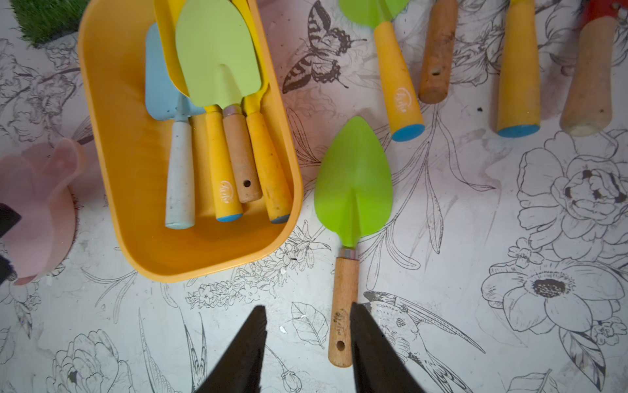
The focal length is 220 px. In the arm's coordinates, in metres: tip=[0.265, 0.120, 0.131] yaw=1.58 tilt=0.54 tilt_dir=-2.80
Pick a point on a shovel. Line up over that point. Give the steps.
Shovel: at (354, 182)
Spot straight below the gripper: (333, 254)
Offset right in the picture ≈ 0.020 m
Offset up in the picture ≈ 0.066 m
Picture right, in the arm's axes = (cos(yaw), sin(yaw)) = (cos(1.58), sin(1.58)) = (-0.009, 1.000)
Picture up, in the arm's axes = (-sin(yaw), cos(yaw)) = (-1.000, -0.009)
Move = offset right * picture right + offset up * picture up = 0.020 * (-0.009, 1.000) + 0.066 * (-1.000, -0.009) = (-0.066, 0.019) m
New position = tip + move = (0.265, 0.120) + (-0.066, 0.019) = (0.199, 0.139) m
Length of the move = sqrt((-0.066)^2 + 0.019^2) = 0.069 m
Lined up already (within 0.02 m)? 0.069 >= 0.02, so no
